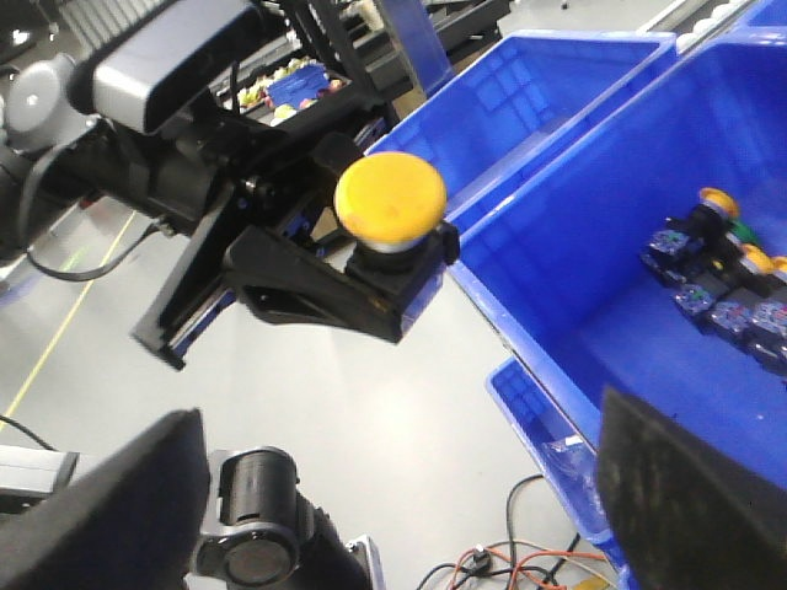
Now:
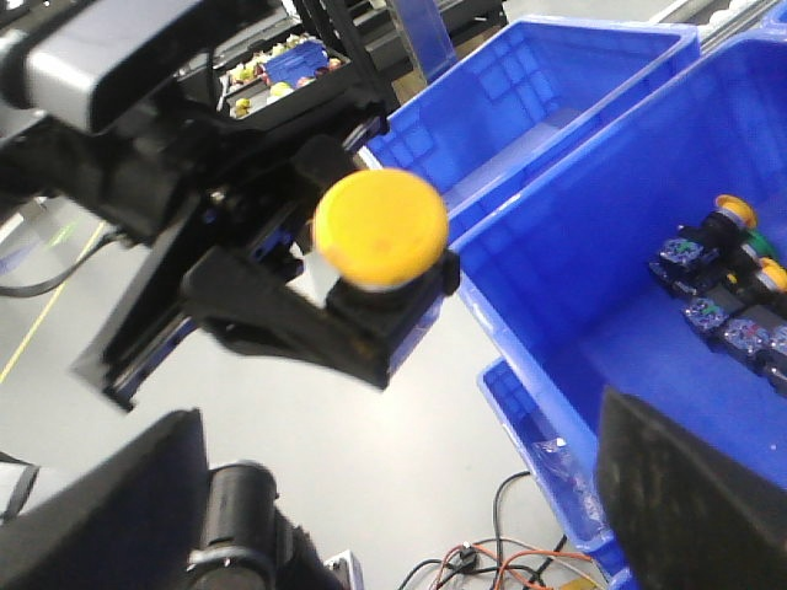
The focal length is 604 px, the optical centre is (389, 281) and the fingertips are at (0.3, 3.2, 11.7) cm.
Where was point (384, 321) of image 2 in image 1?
[395, 282]
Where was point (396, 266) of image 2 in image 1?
[404, 227]
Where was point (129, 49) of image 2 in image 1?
[176, 62]
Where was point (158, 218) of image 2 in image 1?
[199, 205]
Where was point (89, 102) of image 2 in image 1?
[144, 107]
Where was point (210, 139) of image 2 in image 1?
[242, 137]
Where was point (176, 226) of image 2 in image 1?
[216, 211]
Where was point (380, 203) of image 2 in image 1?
[389, 178]
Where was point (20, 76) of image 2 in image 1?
[89, 87]
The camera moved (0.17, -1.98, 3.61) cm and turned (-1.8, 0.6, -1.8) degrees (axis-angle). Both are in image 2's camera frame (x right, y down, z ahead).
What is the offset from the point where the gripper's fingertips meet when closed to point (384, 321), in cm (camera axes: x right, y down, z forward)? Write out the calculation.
Same point in image 1: (395, 282)
Lens distortion: small
With the camera's turn undone = (395, 282) rotated by (1.8, -0.6, 1.8) degrees = (389, 263)
Shift in y = 263 - 321 = -58 px
Pixels from centre = 263 - 281 = -18 px
Depth = (focal length * move down - pixels from centre * move ahead) / shift = (604 * (-1.98) - (-18) * 3.61) / (-58) = (-1195.92 - (-64.98)) / (-58) = -1130.94 / (-58) = 19.5 cm
Right of the camera = (x - centre x) * depth / focal length = (384 - 389) * 19.5 / 604 = -0.2 cm
Down from the camera = (y - centre y) * depth / focal length = (321 - 281) * 19.5 / 604 = 1.3 cm
From the fingertips = (right, down, depth) - fingertips = (-0.2, 1.3, 19.5) - (0.3, 3.2, 11.7) = (-0.5, -1.9, 7.8) cm
Is that point where the fingertips would close? no
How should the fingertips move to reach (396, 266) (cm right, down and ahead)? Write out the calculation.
Same point in image 1: (404, 227)
Lens distortion: small
With the camera's turn undone = (404, 227) rotated by (1.8, -0.6, 1.8) degrees = (400, 208)
Shift in y = 208 - 266 = -58 px
Pixels from centre = 208 - 281 = -73 px
Depth = (focal length * move down - pixels from centre * move ahead) / shift = (604 * (-1.98) - (-73) * 3.61) / (-58) = (-1195.92 - (-263.53)) / (-58) = -932.39 / (-58) = 16.1 cm
Right of the camera = (x - centre x) * depth / focal length = (396 - 389) * 16.1 / 604 = 0.2 cm
Down from the camera = (y - centre y) * depth / focal length = (266 - 281) * 16.1 / 604 = -0.4 cm
From the fingertips = (right, down, depth) - fingertips = (0.2, -0.4, 16.1) - (0.3, 3.2, 11.7) = (-0.1, -3.6, 4.4) cm
Is that point where the fingertips would close? no
